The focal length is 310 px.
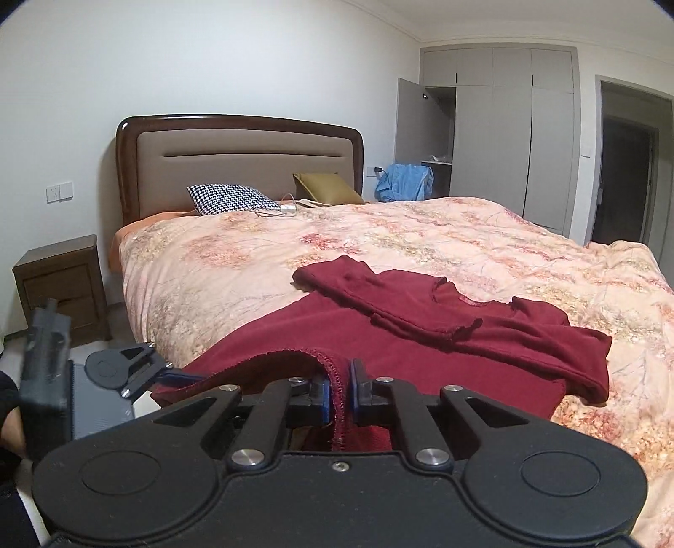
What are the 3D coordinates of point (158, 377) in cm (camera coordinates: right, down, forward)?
(-16.1, 7.6, 23.8)

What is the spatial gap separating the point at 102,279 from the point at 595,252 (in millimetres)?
2660

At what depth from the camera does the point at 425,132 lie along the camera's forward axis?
3.132 metres

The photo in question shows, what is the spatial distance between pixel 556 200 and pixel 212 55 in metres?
2.960

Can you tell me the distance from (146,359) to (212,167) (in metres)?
1.676

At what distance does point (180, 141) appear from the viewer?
145.4 centimetres

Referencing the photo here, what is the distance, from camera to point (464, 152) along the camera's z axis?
276.0 cm

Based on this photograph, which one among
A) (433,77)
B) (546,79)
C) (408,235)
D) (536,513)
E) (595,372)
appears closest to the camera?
(536,513)

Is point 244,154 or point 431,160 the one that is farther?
point 431,160

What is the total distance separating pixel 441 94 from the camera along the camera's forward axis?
9.577 feet

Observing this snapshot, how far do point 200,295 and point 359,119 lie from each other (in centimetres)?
255.9

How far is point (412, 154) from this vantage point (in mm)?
3106

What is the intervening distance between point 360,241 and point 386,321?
19.81 inches

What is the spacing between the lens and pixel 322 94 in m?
2.177

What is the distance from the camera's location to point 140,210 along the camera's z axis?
4.616ft

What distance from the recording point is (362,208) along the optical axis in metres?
1.446

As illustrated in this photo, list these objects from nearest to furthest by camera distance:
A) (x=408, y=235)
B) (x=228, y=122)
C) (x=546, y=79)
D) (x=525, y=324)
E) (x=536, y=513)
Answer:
(x=536, y=513) → (x=525, y=324) → (x=408, y=235) → (x=228, y=122) → (x=546, y=79)

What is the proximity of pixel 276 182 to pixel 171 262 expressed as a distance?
4.572 feet

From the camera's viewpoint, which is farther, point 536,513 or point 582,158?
point 582,158

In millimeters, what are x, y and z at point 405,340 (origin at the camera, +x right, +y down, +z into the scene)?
(85, 64, 403)

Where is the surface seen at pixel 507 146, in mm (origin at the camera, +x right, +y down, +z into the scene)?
(1563, -1355, 2432)

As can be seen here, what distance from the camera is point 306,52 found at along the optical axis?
6.329 ft

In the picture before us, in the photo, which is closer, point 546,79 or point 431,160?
point 546,79
